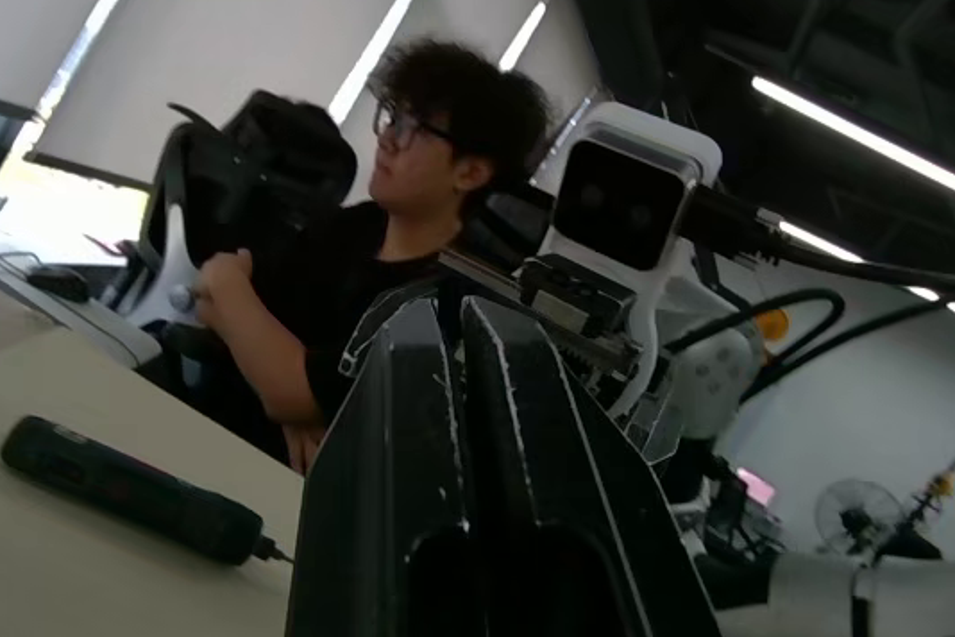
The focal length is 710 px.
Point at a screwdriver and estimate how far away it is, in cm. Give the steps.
Location: (79, 467)
Endpoints: (138, 522), (161, 472)
Span in pixels = sqrt((161 - 138)^2 + (522 - 472)^2) = 55 px
True span ≈ 3.3 cm
Depth = focal length * true span / span in pixels = 710 * 3.3 / 55 = 42.6 cm
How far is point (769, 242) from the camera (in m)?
0.225
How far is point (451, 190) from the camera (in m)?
1.046
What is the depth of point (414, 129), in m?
1.019
